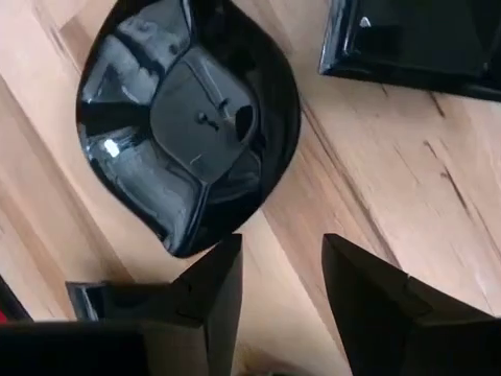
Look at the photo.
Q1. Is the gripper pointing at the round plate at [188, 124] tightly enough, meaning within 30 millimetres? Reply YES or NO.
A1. NO.

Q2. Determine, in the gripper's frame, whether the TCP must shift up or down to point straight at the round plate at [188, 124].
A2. Up.

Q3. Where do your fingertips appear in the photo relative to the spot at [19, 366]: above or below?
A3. Above.

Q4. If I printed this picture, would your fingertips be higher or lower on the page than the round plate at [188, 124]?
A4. Lower.

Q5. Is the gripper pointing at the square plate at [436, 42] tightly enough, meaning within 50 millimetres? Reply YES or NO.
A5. NO.

